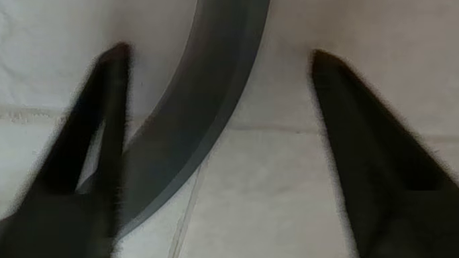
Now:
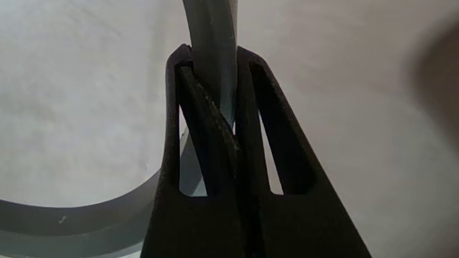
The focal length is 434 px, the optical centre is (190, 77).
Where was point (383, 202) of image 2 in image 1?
out of view
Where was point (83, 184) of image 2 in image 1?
out of view
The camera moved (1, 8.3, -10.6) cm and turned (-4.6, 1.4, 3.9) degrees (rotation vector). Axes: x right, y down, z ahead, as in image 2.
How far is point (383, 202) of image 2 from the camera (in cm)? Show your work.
Same point in image 1: out of view, so can't triangulate
Depth by eye ≈ 55.4 cm
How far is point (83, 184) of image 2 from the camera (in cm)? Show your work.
Same point in image 1: out of view, so can't triangulate
Depth by eye ≈ 40.9 cm
